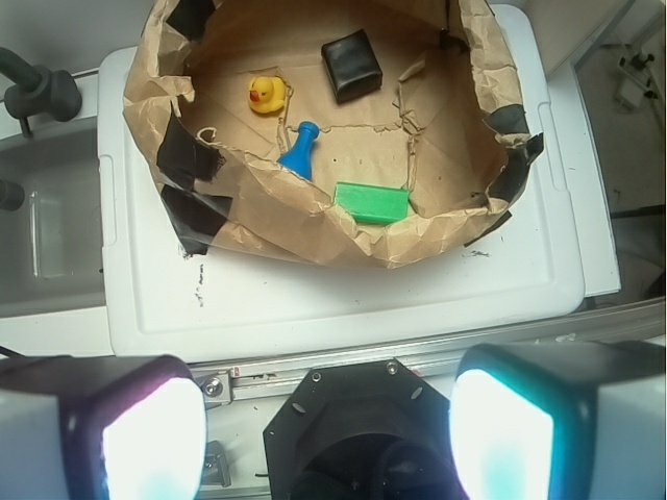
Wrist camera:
Tell me the distance from the viewpoint to the surface at 384,63.
Answer: approximately 295 millimeters
Along the viewing direction, how far away is the surface at 141,176?
Answer: approximately 303 millimeters
What is the distance between the camera and the surface at 132,35?
Answer: approximately 308 millimeters
